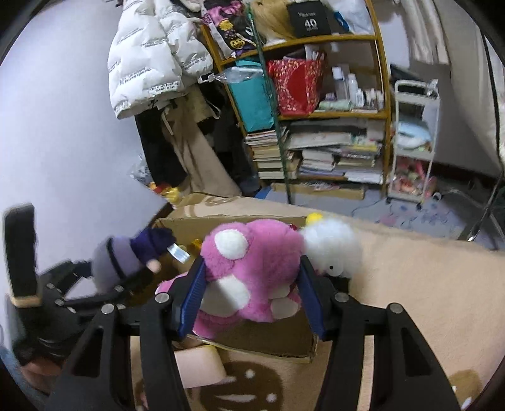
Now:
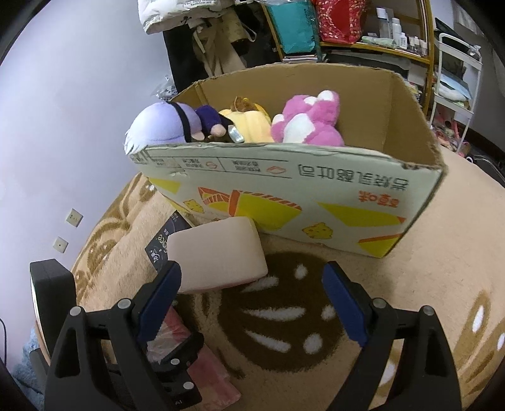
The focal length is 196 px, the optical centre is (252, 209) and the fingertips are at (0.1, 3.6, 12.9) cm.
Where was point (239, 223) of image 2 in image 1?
[203, 352]
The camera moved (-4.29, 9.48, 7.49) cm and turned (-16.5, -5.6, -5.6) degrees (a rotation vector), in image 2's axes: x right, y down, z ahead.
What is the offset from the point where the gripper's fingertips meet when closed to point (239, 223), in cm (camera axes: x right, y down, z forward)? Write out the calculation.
Match in image 1: (203, 352)
Lens distortion: too large to triangulate
Depth by eye ≈ 15.2 cm
Right of the camera = (x - centre x) × depth / focal length = (239 - 252) × 15.2 / 196 = -1.0 cm
Down from the camera = (y - centre y) × depth / focal length = (223 - 209) × 15.2 / 196 = 1.1 cm
From the fingertips = (right, down, depth) - fingertips = (-1.0, 1.1, 15.2) - (0.1, 3.6, 12.9) = (-1.1, -2.5, 2.3) cm
Would closing now pinch that exact spot? no
